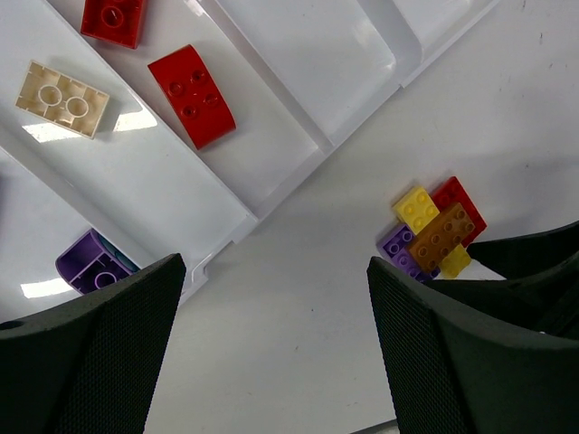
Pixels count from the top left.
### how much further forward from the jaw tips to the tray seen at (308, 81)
About 0.183 metres

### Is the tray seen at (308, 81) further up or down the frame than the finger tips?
Up

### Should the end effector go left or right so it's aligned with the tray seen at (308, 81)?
Right

